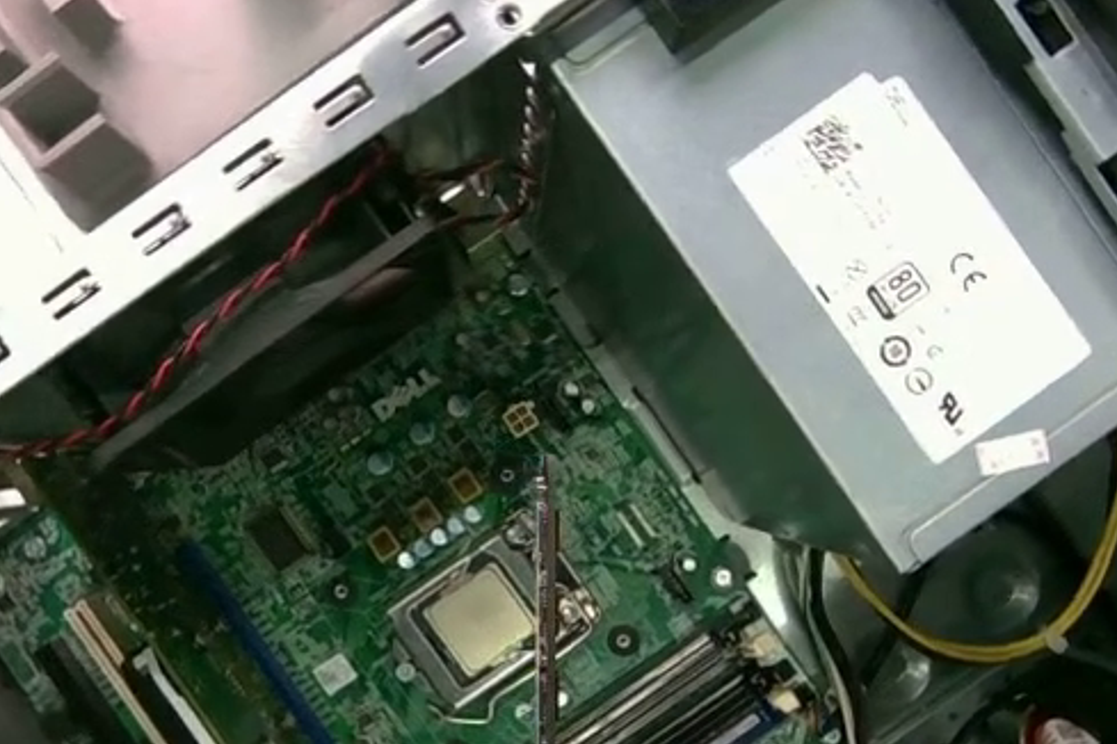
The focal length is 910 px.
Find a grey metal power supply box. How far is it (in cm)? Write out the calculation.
Pixel: (855, 275)
Opposite edges: (700, 54), (1012, 499)
Span in pixels = sqrt((1012 - 700)**2 + (499 - 54)**2) = 543 px
True span ~ 11.7 cm
Depth = focal length * true span / span in pixels = 910 * 11.7 / 543 = 19.6 cm
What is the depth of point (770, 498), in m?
0.260
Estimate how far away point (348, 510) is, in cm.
33.6
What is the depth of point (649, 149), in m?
0.194
